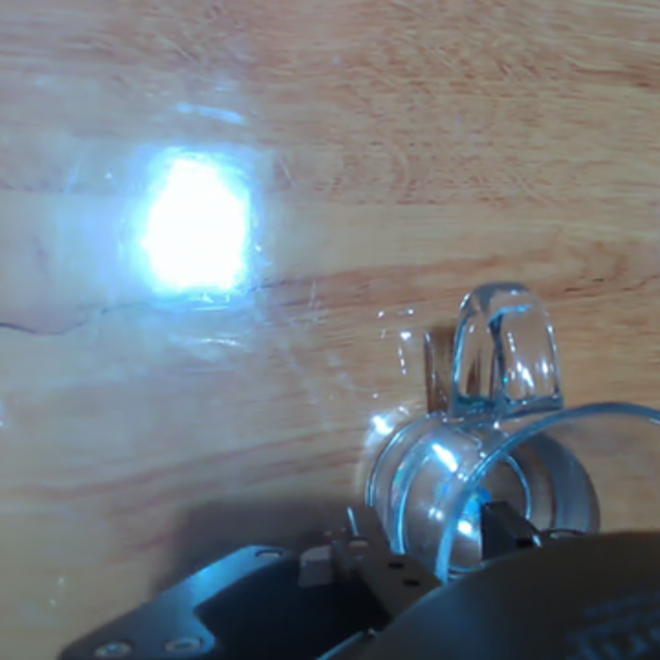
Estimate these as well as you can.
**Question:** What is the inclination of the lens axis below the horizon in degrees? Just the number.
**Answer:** 81

